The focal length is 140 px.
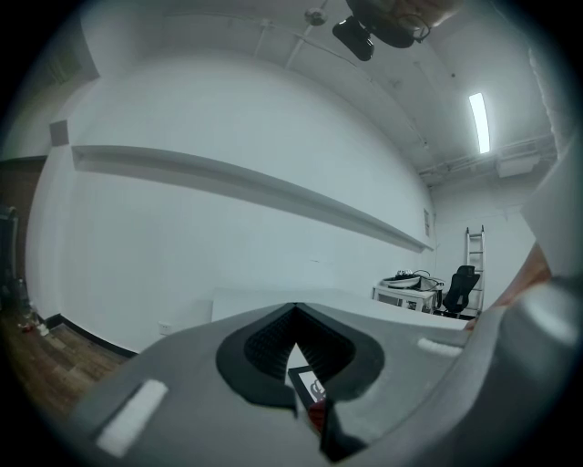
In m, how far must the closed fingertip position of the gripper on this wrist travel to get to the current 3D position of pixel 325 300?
0.760

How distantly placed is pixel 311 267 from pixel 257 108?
1.268m

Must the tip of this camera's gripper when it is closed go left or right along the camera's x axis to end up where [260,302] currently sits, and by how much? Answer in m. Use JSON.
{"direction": "left", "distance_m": 0.158}

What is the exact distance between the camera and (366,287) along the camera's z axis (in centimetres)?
126.8

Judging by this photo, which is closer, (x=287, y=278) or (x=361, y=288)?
(x=287, y=278)

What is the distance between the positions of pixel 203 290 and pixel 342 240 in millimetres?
1109

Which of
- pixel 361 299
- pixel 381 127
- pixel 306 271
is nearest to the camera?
pixel 361 299

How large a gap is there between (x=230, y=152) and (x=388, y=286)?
1.858 metres

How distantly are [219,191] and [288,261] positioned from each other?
642 millimetres

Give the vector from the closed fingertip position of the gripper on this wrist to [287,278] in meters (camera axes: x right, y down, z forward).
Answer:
(-0.036, 0.262, 0.810)

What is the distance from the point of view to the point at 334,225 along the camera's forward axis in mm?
1133

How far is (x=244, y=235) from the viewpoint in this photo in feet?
2.710

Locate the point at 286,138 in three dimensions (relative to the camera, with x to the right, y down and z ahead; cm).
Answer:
(-3.6, -67.6, 86.7)

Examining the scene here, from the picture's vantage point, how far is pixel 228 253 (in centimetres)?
77.5

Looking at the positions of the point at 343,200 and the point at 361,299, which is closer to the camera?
the point at 361,299

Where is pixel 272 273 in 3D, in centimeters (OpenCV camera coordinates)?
(-12.3, 26.5, 88.1)

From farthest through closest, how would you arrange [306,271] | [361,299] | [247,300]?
[306,271]
[361,299]
[247,300]

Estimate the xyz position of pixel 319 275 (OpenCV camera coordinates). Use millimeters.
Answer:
(216, 327, 1033)

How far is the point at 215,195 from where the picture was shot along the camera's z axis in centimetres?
77.1

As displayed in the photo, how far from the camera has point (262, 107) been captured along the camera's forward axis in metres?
0.813

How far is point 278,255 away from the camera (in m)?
0.907

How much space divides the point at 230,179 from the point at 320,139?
0.789m

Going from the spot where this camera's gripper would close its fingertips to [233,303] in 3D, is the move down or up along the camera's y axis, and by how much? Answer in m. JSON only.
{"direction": "down", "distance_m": 0.254}

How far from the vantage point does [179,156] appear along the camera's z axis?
60.2cm

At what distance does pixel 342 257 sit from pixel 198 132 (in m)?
1.400

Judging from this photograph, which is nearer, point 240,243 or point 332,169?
point 240,243

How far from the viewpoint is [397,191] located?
1488 mm
